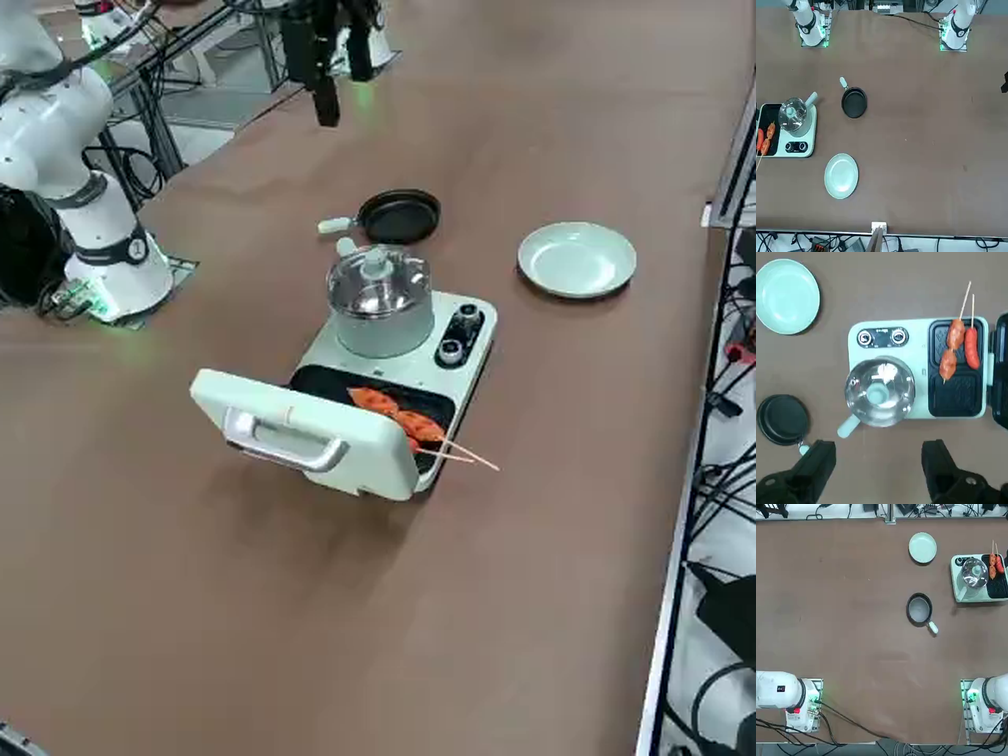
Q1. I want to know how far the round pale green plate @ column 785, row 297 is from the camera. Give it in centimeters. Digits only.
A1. 58.9

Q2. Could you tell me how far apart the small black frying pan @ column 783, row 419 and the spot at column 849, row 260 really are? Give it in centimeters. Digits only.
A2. 50.5

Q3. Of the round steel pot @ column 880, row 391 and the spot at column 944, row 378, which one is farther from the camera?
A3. spot at column 944, row 378

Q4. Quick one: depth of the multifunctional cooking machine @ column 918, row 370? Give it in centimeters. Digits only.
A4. 51.9

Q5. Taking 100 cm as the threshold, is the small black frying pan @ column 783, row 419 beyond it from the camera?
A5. No

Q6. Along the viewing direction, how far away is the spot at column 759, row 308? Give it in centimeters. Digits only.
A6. 59.2

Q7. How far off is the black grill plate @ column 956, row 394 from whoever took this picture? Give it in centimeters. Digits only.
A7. 51.1

